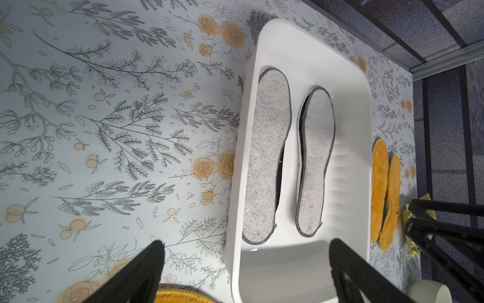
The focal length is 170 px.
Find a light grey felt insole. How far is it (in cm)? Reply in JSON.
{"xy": [273, 112], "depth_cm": 27.2}
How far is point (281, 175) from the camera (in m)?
0.270
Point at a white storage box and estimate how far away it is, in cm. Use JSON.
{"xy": [279, 270], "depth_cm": 27.3}
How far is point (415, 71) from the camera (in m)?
0.598
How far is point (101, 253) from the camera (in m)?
0.182
